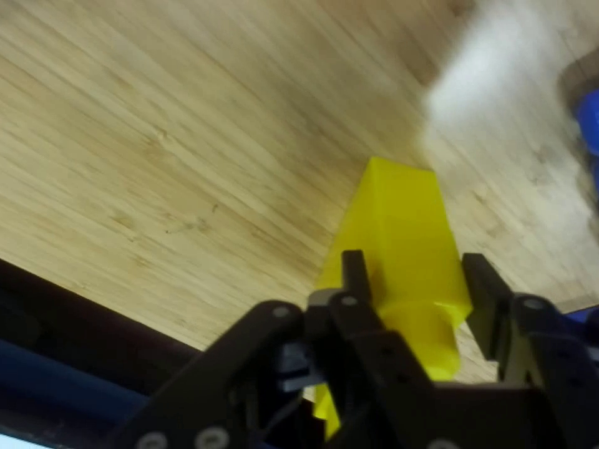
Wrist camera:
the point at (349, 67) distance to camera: 170 millimeters.
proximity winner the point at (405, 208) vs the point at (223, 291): The point at (405, 208).
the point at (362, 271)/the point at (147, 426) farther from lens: The point at (362, 271).
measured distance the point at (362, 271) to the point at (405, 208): 43 millimeters.
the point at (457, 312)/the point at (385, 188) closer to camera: The point at (457, 312).
